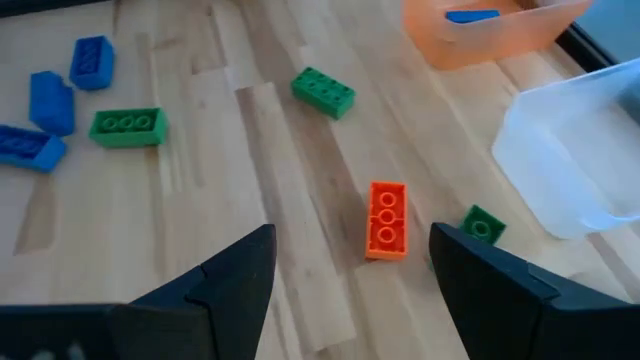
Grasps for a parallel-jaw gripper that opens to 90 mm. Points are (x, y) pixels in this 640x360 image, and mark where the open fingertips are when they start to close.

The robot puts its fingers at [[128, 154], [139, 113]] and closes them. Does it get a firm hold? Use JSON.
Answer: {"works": true}

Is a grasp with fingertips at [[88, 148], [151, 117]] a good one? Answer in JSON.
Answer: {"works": false, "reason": "finger_hits_object"}

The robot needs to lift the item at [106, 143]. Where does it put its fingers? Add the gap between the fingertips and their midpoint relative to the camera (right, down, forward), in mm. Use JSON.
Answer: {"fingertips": [[128, 163], [145, 105]], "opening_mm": 74, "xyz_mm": [-192, -49, 329]}

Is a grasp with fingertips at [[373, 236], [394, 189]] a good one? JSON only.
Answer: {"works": false, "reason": "finger_hits_object"}

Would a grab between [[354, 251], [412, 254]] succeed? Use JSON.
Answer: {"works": true}

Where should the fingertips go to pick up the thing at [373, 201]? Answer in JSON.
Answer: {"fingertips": [[352, 221], [414, 226]]}

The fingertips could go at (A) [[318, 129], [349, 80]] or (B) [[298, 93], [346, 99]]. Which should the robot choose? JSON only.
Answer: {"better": "A", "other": "too_narrow"}

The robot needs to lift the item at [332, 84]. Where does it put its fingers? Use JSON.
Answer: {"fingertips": [[286, 84], [353, 116]]}

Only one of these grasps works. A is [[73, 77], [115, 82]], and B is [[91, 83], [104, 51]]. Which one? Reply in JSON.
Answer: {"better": "A", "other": "too_narrow"}

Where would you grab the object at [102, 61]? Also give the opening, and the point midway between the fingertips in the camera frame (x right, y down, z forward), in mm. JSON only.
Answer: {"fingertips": [[65, 68], [130, 59]], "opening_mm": 73, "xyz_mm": [-267, -137, 377]}

